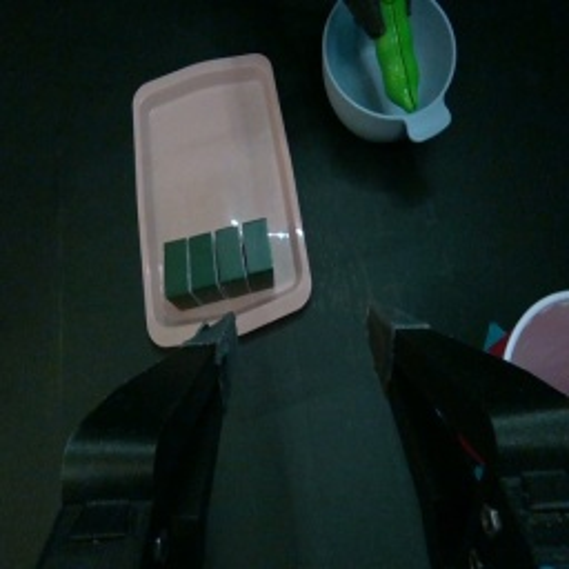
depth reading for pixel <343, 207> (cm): 34
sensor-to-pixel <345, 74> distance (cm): 37
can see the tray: Yes.
